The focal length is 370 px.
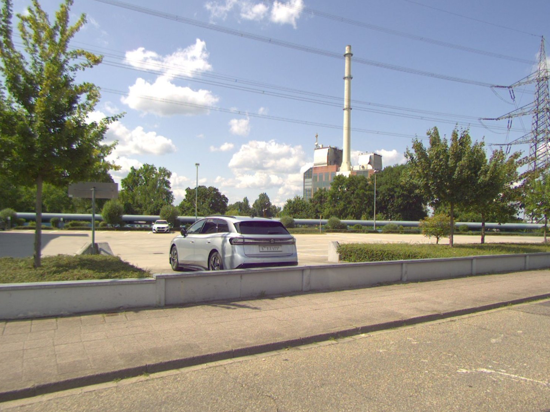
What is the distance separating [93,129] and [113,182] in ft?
9.26

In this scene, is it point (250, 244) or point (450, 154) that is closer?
point (250, 244)

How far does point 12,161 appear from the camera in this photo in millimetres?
6351

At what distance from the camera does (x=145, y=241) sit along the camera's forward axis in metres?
22.3

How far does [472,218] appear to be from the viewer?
231 ft

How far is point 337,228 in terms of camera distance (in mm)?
50919

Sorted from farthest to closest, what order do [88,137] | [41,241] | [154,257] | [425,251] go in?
[41,241]
[154,257]
[425,251]
[88,137]

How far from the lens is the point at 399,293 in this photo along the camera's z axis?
7.72 metres

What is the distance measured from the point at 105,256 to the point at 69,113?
2906 millimetres

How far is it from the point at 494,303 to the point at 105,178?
9.40 meters

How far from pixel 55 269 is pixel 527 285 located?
33.2 feet

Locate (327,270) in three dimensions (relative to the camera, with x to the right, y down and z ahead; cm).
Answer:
(113, 133, 800)

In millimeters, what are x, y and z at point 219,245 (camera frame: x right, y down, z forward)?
(-1203, 835, 7967)

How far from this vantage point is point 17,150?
23.5 ft

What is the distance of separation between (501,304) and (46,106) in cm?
916

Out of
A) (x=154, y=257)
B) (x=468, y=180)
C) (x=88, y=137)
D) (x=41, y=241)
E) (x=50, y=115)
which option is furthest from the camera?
(x=41, y=241)

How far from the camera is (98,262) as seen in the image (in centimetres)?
686

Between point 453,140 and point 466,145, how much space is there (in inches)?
21.2

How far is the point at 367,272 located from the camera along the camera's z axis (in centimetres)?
868

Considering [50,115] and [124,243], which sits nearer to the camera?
[50,115]

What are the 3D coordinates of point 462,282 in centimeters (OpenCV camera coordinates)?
(450, 178, 908)

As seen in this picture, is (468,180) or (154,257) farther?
(154,257)

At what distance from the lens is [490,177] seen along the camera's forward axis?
12648 mm
